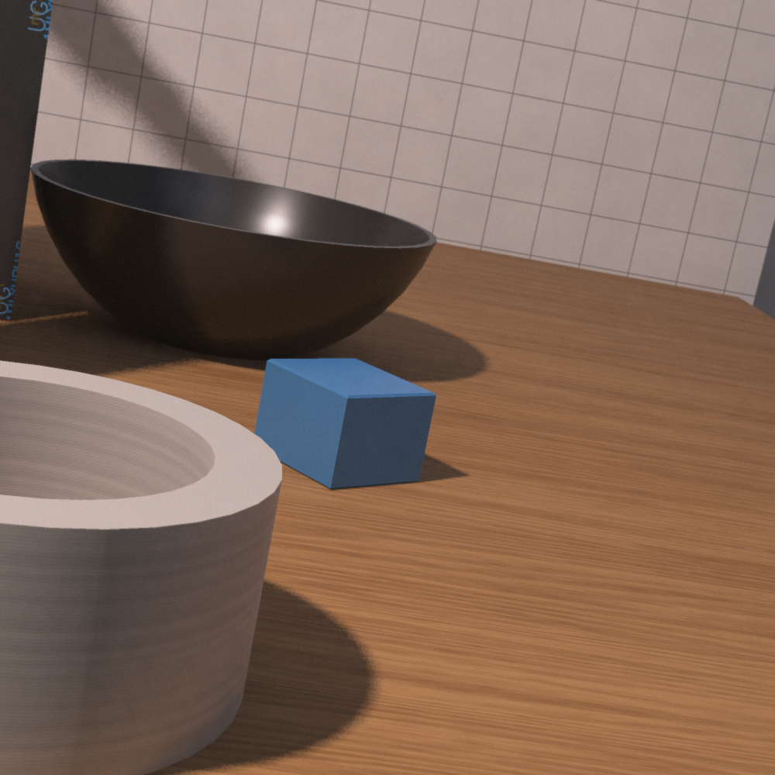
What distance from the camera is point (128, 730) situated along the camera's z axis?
254mm

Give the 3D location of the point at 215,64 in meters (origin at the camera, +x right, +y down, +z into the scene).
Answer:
(-0.120, -0.226, 1.019)

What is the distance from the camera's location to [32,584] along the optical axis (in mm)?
237

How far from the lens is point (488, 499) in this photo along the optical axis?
0.463 m

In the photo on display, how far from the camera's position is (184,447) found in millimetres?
307

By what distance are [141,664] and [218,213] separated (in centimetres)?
44.9

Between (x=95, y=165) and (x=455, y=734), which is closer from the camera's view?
(x=455, y=734)

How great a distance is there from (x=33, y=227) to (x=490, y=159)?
376mm

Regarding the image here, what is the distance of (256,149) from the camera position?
1.035 m

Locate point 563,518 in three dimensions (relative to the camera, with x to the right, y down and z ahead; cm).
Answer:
(5.5, 4.1, 45.8)

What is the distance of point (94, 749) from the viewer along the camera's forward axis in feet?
0.823

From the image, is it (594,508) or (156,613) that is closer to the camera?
(156,613)

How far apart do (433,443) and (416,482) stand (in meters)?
0.051

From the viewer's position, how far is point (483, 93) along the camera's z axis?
103.5 centimetres

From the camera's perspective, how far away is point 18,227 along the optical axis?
1.847 feet

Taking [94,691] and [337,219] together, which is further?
[337,219]

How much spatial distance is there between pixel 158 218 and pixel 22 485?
21.8 centimetres

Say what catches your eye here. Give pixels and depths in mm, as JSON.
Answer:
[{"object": "bowl", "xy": [222, 266], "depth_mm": 531}]
